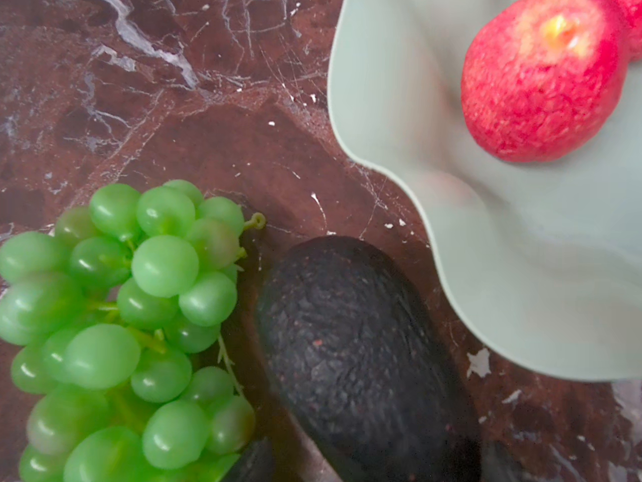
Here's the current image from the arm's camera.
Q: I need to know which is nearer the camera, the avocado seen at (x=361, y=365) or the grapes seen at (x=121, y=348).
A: the avocado
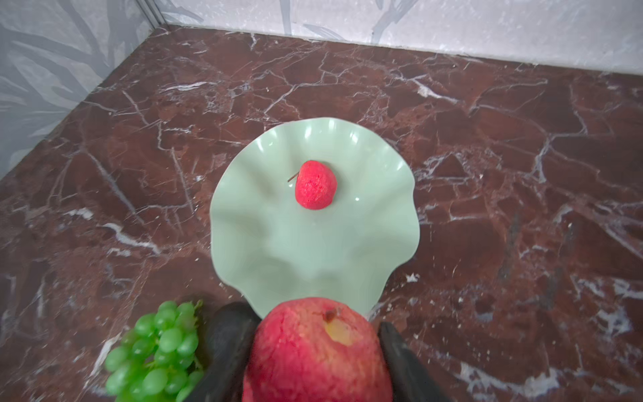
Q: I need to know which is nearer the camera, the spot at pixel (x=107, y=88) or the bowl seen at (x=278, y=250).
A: the bowl seen at (x=278, y=250)
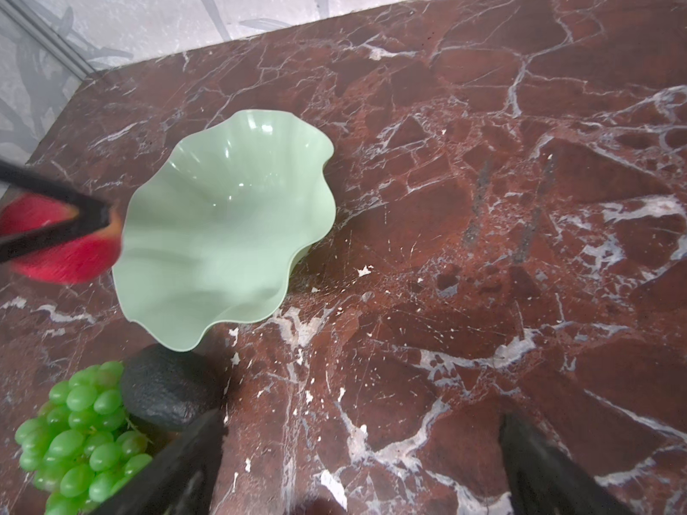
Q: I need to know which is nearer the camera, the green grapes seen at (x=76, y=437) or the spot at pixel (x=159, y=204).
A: the green grapes seen at (x=76, y=437)
